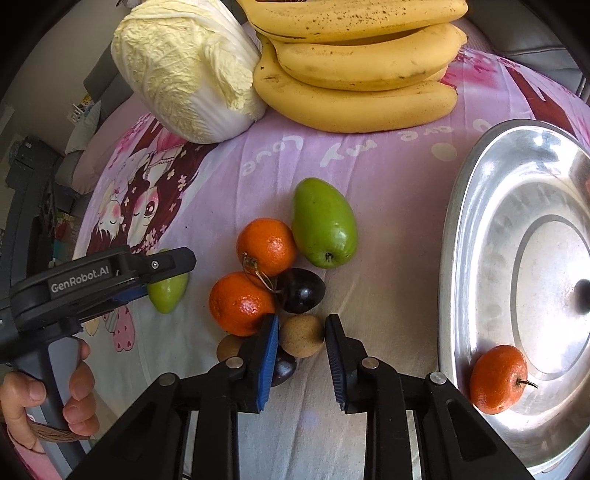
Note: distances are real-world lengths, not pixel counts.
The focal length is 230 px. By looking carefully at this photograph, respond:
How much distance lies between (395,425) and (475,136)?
191 millimetres

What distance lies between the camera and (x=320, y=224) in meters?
0.117

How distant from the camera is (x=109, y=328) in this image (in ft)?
0.721

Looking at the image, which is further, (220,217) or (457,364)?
(220,217)

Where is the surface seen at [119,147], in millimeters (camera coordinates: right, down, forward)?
(-431, -270, 364)

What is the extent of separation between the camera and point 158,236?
21.0cm

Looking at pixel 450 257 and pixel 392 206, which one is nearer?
pixel 450 257

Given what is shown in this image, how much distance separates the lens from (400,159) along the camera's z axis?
135mm

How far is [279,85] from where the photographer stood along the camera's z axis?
0.139m

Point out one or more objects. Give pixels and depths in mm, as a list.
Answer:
- brown longan (301, 335): 116 mm

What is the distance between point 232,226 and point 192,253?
3.8cm

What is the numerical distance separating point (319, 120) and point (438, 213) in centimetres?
11.0

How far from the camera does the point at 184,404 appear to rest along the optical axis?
62mm

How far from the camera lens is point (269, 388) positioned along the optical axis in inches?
3.24

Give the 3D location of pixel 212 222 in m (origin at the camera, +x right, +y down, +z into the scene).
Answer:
(-0.073, -0.032, 0.179)

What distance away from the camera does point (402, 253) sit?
0.122 meters

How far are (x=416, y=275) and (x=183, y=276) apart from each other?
170mm

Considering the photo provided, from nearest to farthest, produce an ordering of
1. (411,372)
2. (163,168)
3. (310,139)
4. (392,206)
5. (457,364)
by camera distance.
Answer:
(457,364) → (411,372) → (392,206) → (310,139) → (163,168)
